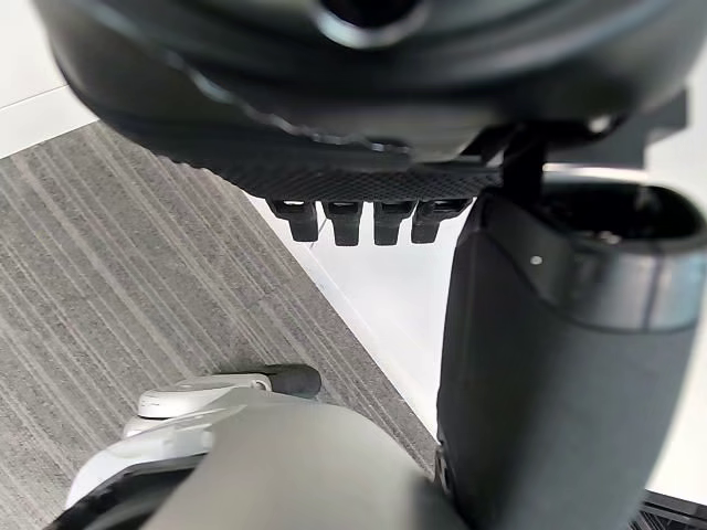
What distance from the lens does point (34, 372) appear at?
0.47 metres

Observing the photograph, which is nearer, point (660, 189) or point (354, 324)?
point (660, 189)

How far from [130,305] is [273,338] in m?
0.23

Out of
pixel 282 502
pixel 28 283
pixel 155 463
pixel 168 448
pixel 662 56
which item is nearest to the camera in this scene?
pixel 662 56

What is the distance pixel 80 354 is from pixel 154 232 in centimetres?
21.8

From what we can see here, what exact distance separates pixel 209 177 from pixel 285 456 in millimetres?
664

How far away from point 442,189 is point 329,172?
25 mm

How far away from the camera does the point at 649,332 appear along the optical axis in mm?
43

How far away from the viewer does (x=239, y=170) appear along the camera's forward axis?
0.07 meters

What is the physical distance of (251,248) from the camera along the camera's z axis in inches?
24.26

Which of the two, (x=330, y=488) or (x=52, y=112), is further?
(x=52, y=112)

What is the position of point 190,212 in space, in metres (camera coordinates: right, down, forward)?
(-0.319, -0.124, 0.594)

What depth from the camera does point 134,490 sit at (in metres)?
0.09

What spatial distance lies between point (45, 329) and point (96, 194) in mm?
226

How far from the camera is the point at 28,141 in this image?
0.51 metres

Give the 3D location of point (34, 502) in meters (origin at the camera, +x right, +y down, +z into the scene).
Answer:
(-0.465, 0.309, 0.443)

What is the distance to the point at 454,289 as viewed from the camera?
0.218 feet

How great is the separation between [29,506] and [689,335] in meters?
0.72

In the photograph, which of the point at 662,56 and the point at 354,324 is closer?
the point at 662,56

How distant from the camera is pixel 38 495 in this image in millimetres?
446

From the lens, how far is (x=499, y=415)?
0.06 meters

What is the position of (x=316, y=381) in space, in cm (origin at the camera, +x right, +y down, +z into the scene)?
(-9.4, 18.1, 59.8)

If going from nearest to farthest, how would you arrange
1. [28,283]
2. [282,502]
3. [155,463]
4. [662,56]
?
[662,56] → [282,502] → [155,463] → [28,283]
